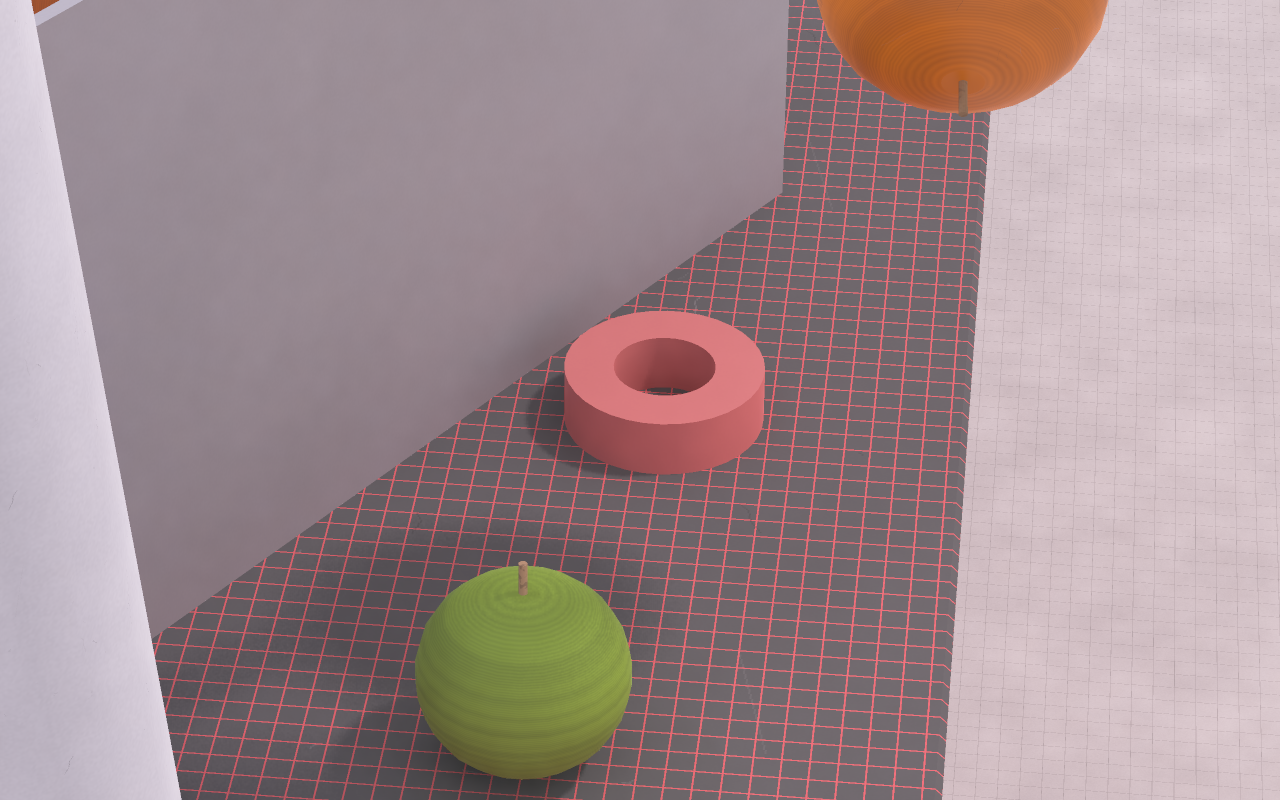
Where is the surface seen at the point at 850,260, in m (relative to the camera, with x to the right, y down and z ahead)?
(0.070, -0.046, 1.481)

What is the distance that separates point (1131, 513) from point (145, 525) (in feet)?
4.183

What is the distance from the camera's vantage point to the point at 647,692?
129.1 centimetres

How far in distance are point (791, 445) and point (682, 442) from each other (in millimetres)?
40

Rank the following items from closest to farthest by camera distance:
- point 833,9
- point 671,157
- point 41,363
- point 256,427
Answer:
point 41,363, point 833,9, point 256,427, point 671,157

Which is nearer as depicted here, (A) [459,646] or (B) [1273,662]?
(A) [459,646]

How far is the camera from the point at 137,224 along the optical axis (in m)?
1.231

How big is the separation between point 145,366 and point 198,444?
43 millimetres

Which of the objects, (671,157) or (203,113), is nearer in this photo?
(203,113)

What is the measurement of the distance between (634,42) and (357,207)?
0.440 feet

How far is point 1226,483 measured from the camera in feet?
8.250

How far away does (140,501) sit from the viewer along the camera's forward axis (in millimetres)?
1280

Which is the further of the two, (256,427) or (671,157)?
(671,157)

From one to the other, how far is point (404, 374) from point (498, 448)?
0.043 metres

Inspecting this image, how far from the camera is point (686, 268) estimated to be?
1476 millimetres

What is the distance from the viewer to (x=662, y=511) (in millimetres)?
1364

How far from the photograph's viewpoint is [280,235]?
1.288 meters

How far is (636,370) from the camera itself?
1.412 m

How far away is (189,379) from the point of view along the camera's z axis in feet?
4.191

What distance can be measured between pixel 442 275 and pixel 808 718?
188 millimetres

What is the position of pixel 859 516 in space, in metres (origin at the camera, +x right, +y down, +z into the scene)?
(0.067, 0.036, 1.363)

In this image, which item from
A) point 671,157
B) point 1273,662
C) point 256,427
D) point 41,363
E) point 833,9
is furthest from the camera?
point 1273,662

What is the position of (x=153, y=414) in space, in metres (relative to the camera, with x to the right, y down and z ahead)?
(-0.139, 0.004, 1.269)
